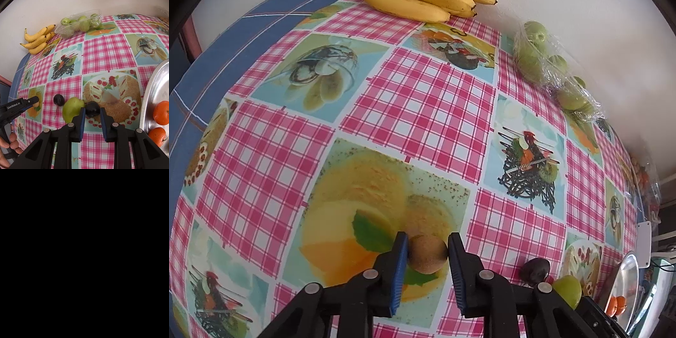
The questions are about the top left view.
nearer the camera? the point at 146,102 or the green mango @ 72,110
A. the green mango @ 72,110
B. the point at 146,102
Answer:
B.
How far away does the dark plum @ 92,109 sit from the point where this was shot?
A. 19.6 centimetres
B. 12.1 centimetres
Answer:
B.
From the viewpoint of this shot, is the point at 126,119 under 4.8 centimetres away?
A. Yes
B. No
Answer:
B.
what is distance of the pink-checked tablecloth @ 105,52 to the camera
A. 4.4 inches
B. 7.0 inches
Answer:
B.
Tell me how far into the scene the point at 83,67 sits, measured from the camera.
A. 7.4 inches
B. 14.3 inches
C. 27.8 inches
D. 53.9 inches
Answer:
A.
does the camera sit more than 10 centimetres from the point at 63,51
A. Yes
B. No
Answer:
A.
